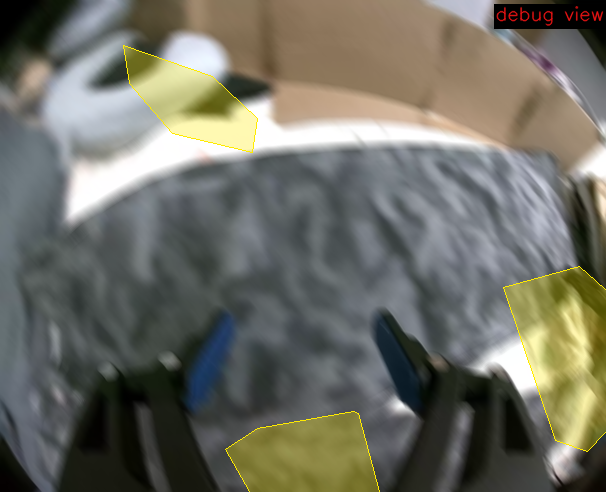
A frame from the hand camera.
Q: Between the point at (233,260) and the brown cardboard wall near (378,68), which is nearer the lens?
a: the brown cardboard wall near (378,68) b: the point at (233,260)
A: b
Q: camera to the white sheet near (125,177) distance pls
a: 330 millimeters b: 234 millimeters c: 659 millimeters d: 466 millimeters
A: b
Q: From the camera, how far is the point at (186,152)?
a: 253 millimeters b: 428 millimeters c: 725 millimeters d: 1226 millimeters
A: a
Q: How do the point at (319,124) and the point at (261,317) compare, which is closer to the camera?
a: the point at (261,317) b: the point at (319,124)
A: a
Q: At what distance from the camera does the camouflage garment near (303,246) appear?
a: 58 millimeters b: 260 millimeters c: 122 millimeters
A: b
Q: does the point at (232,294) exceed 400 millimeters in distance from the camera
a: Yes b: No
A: b
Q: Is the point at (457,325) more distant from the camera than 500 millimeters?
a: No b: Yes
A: a
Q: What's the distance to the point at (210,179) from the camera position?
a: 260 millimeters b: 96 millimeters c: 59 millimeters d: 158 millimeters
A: a
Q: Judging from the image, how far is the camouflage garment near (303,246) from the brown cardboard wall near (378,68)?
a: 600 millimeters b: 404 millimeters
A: b
